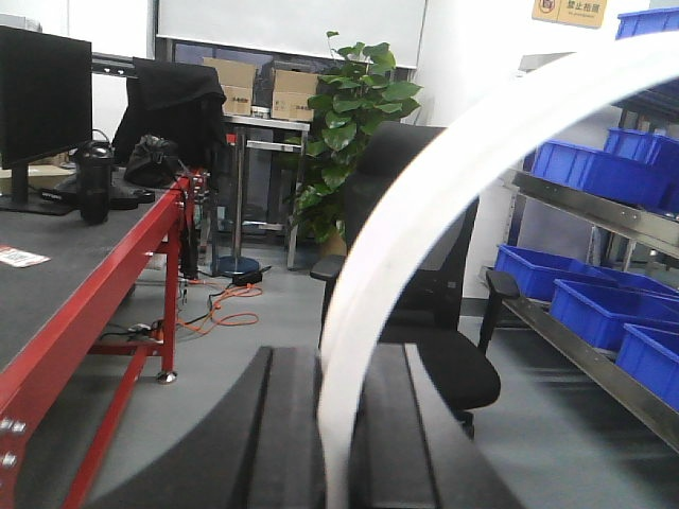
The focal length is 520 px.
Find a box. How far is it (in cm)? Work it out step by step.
Location: (293, 87)
Opposite edges: (291, 119), (296, 71)
Size in the image = √((296 − 291)² + (119 − 71)²) = 48 px
True size ≈ 32.5 cm
Depth = focal length × true size / size in the image = 520 × 32.5 / 48 = 352.1 cm
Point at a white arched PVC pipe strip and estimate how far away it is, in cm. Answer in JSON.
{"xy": [541, 103], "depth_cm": 8.0}
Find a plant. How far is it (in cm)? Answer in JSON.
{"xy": [359, 95], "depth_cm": 358.7}
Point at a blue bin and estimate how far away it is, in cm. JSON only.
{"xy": [649, 352], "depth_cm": 162.3}
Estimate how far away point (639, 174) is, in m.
2.00
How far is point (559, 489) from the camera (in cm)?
174.1
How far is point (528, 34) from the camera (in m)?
2.79
